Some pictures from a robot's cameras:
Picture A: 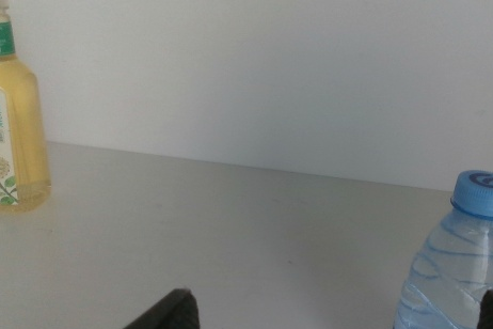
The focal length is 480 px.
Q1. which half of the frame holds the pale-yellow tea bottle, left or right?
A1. Left.

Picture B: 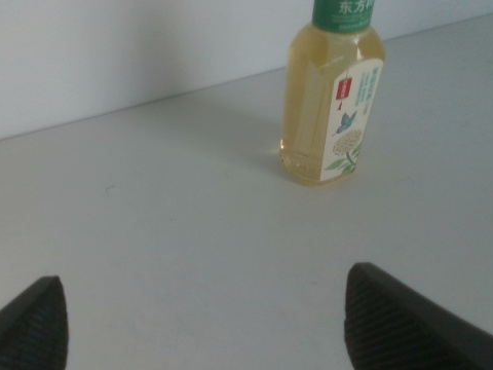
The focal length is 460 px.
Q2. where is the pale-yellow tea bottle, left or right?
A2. Right.

